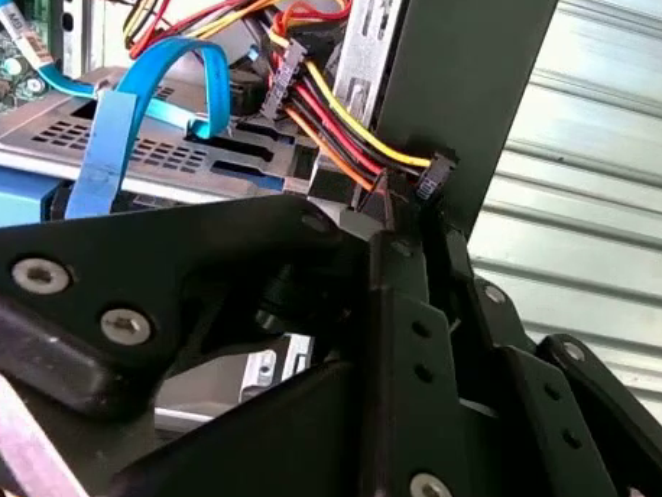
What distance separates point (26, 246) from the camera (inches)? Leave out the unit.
3.0
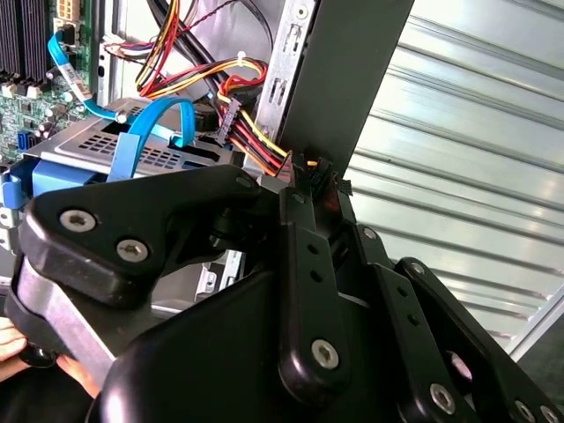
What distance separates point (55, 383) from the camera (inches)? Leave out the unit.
22.9
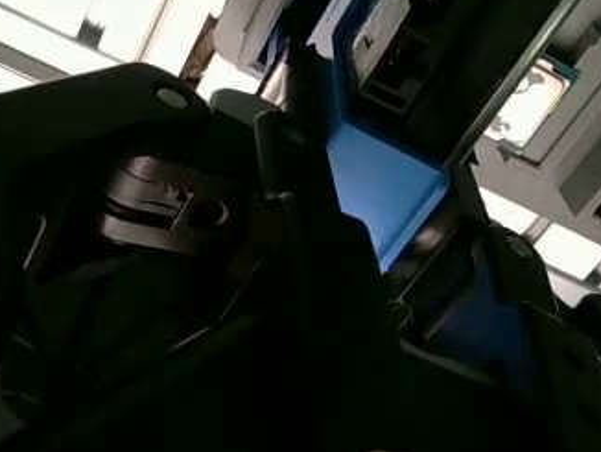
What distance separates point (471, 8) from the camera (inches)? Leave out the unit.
4.4
